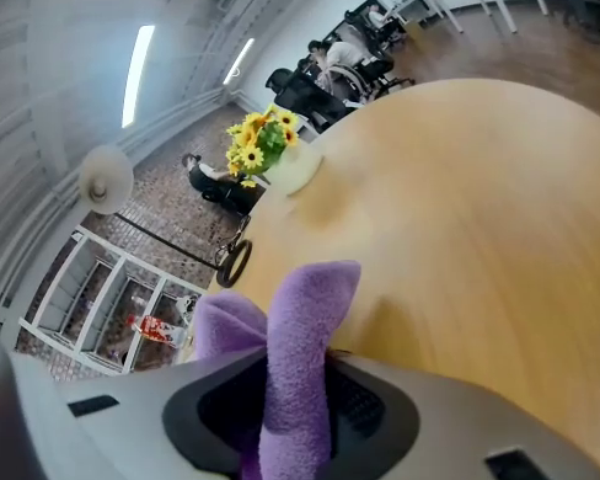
Looking at the spot at [363, 222] and the spot at [257, 121], the one further back is the spot at [257, 121].
Looking at the spot at [292, 404] and the spot at [332, 303], the one further back is the spot at [332, 303].
Looking at the spot at [210, 255] and the spot at [298, 388], the one further back is the spot at [210, 255].
The spot at [280, 389] sits 2.9 inches from the camera.
The spot at [257, 121] lies at a distance from the spot at [298, 388] of about 14.7 inches.
The vector from the spot at [280, 389] to the spot at [363, 222] has a length of 6.5 inches.
